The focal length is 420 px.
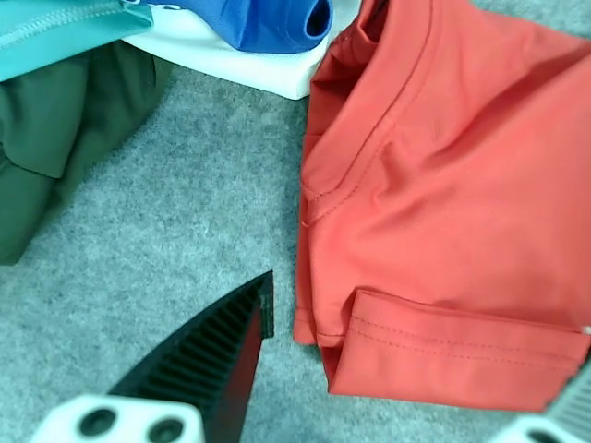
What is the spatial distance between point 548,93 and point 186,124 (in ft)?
0.529

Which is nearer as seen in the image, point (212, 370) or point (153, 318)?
point (212, 370)

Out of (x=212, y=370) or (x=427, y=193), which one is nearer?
(x=212, y=370)

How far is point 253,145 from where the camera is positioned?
0.197 meters

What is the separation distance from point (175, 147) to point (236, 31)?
6.0 centimetres

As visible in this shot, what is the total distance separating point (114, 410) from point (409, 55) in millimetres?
156

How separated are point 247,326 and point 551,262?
0.159m

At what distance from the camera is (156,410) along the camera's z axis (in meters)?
0.072

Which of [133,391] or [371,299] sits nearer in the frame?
[133,391]

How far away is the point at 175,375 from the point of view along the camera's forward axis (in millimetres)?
86

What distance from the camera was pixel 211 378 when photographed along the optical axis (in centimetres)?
8.9

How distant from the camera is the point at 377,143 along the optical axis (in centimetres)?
17.2

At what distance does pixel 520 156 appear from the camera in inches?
7.38

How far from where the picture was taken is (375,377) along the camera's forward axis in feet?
0.617

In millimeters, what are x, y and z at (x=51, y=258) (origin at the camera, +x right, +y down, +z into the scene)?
(-114, 20, 204)

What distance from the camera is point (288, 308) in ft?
0.662

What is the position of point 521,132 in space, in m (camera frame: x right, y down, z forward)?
(0.102, -0.037, 0.184)

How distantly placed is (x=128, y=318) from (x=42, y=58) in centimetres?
12.2

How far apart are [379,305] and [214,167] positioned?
0.099m

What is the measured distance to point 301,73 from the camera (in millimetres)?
181

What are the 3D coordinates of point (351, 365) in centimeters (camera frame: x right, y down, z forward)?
(2.8, 6.5, 18.7)
